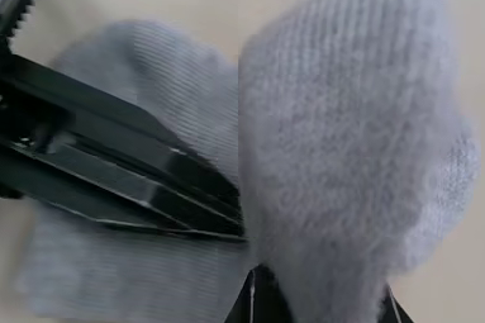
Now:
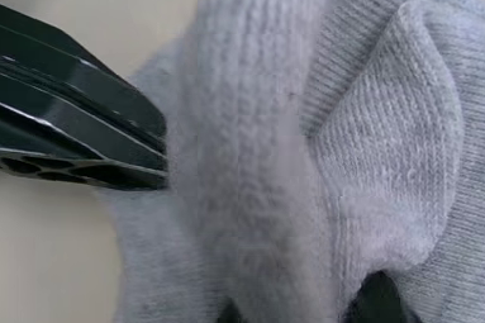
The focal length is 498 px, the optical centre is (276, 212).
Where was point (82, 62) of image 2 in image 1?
moved
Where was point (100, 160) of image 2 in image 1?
moved
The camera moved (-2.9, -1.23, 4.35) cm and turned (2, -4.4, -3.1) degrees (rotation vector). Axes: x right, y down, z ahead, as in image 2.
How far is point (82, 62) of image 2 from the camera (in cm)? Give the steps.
In image 1: it moved, so can't triangulate
Depth ≈ 11.2 cm
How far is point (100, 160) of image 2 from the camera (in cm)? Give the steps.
In image 1: it moved, so can't triangulate
Depth ≈ 11.2 cm
